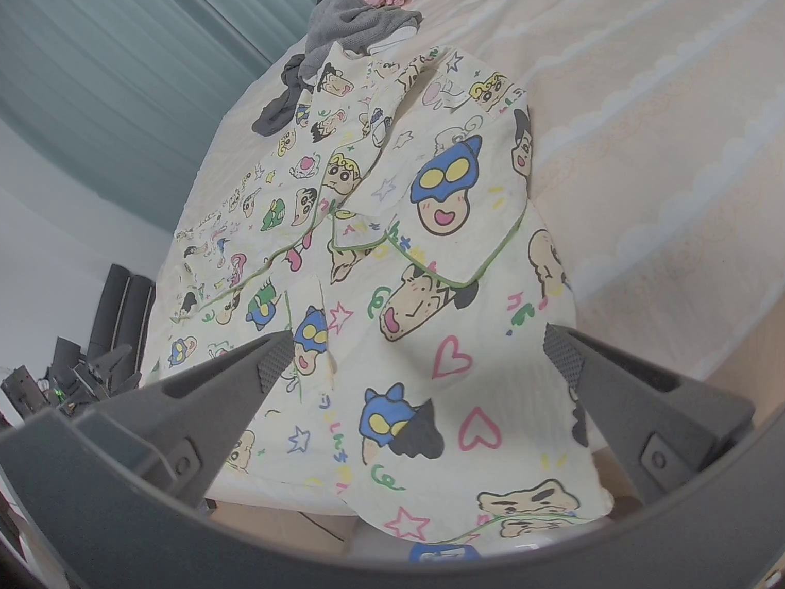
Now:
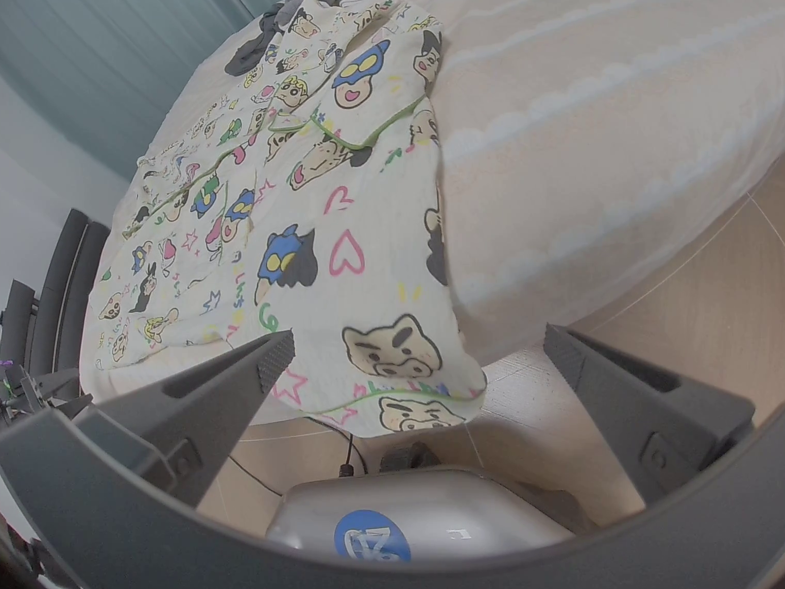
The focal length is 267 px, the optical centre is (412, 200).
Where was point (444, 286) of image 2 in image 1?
[586, 447]
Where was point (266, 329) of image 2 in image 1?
[381, 485]
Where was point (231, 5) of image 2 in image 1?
[245, 52]
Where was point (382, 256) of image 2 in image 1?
[522, 431]
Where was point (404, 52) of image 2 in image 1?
[500, 150]
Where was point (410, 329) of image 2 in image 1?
[552, 490]
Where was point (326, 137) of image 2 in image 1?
[417, 271]
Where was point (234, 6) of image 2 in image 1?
[248, 53]
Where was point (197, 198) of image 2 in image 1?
[251, 305]
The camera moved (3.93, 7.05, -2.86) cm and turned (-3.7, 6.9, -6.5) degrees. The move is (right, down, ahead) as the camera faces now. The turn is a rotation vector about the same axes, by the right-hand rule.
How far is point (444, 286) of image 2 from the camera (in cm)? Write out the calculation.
In image 1: (586, 447)
Lens distortion: too large to triangulate
Estimated depth: about 12.3 cm
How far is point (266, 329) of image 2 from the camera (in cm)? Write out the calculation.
In image 1: (381, 485)
Lens distortion: too large to triangulate
Estimated depth: about 13.1 cm
